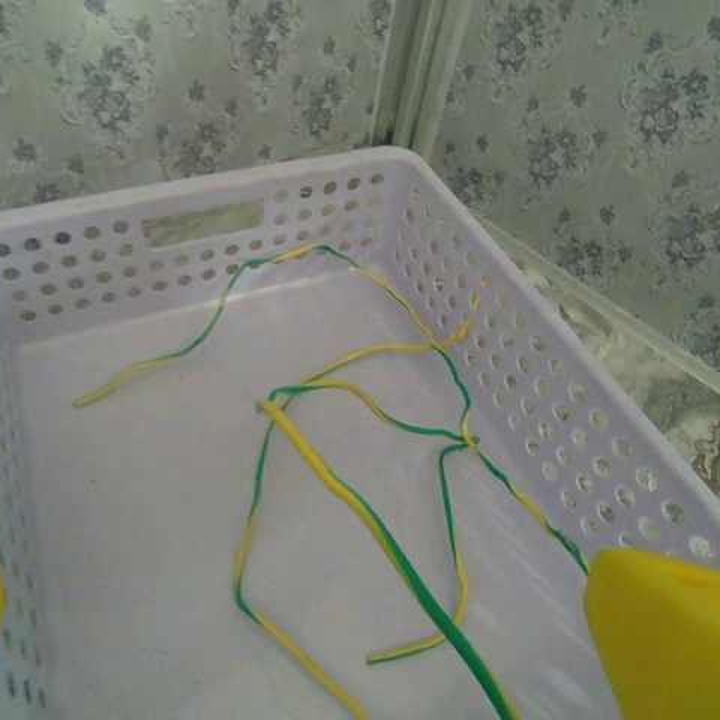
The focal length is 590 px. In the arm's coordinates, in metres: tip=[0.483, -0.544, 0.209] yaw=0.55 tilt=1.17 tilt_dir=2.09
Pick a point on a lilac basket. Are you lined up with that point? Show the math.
Lilac basket: pixel (98, 255)
Going straight down, the gripper lands: below the picture
Error right in the picture ≈ -0.096 m
Error up in the picture ≈ 0.215 m
Picture right, in the arm's axes = (cos(yaw), sin(yaw)) = (cos(0.55), sin(0.55)) = (0.853, 0.523)
Picture up, in the arm's axes = (-sin(yaw), cos(yaw)) = (-0.523, 0.853)
Move = error right × picture right + error up × picture up = -0.096 × (0.853, 0.523) + 0.215 × (-0.523, 0.853) = (-0.194, 0.133) m
New position = tip + move = (0.483, -0.544) + (-0.194, 0.133) = (0.289, -0.411) m
Length of the move = √((-0.194)² + 0.133²) = 0.235 m
Lined up (within 0.02 m)? 0.235 ≥ 0.02, so no
